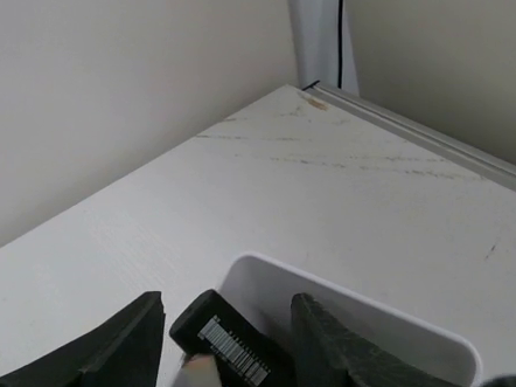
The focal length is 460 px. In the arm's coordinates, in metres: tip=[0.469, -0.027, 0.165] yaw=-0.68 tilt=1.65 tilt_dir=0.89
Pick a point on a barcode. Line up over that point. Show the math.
Barcode: pixel (243, 357)
Going straight down, the gripper lands at: (237, 348)
Error right in the image ≈ 0.002 m
Error up in the image ≈ -0.001 m
Image right, in the arm's axes = (cos(yaw), sin(yaw)) = (cos(-0.68), sin(-0.68)) = (0.778, -0.629)
Image up, in the arm's axes = (-sin(yaw), cos(yaw)) = (0.629, 0.778)
Move = error right * image right + error up * image up = 0.002 * (0.778, -0.629) + (-0.001) * (0.629, 0.778) = (0.001, -0.002) m
Goal = tip + move = (0.469, -0.027) + (0.001, -0.002) = (0.470, -0.029) m
Distance to move = sqrt(0.001^2 + (-0.002)^2) = 0.002 m
Already lined up (within 0.02 m)? 0.002 < 0.02, so yes
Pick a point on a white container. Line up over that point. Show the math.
White container: pixel (369, 319)
Going straight down, the gripper lands at: (237, 348)
Error right in the image ≈ 0.049 m
Error up in the image ≈ 0.002 m
Image right, in the arm's axes = (cos(yaw), sin(yaw)) = (cos(-0.68), sin(-0.68)) = (0.778, -0.629)
Image up, in the arm's axes = (-sin(yaw), cos(yaw)) = (0.629, 0.778)
Move = error right * image right + error up * image up = 0.049 * (0.778, -0.629) + 0.002 * (0.629, 0.778) = (0.039, -0.029) m
Goal = tip + move = (0.469, -0.027) + (0.039, -0.029) = (0.508, -0.056) m
Distance to move = sqrt(0.039^2 + (-0.029)^2) = 0.049 m
Already lined up (within 0.02 m)? 0.049 >= 0.02, so no
